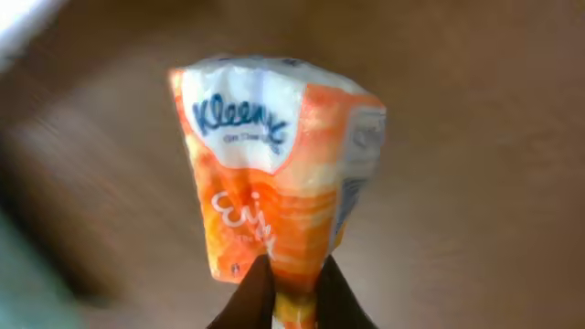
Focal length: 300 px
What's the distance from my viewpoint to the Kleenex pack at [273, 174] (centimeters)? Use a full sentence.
The Kleenex pack at [273, 174] has a depth from the camera of 7.4 cm.
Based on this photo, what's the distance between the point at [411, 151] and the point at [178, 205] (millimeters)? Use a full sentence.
Going straight from the point at [411, 151] to the point at [178, 205] covers 118 mm.
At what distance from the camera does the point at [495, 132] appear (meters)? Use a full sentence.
The point at [495, 132] appears at a camera distance of 0.133 m.
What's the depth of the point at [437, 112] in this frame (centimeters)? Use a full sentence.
Measured from the camera, the point at [437, 112] is 13.2 cm away.
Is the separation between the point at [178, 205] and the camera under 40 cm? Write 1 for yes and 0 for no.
1
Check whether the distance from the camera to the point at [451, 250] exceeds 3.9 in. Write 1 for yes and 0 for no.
1
